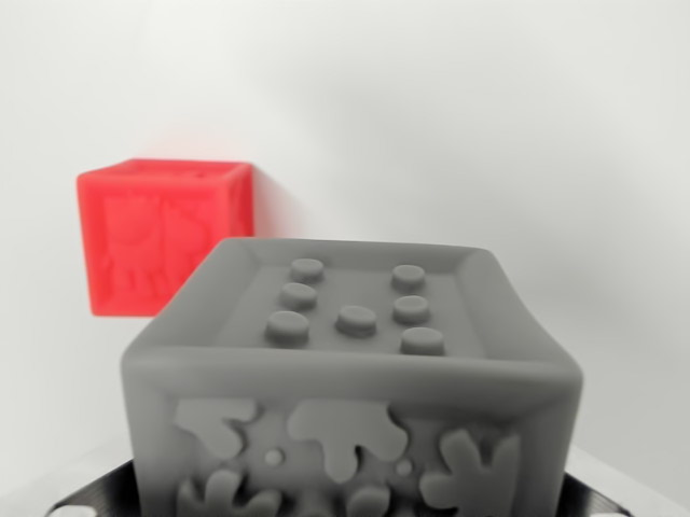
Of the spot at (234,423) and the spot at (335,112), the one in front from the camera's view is the spot at (234,423).
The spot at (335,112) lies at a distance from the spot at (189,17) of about 7.2 cm.
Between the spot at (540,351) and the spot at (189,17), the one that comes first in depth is the spot at (540,351).
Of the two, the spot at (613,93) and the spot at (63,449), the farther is the spot at (63,449).
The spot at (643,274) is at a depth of 26.1 cm.
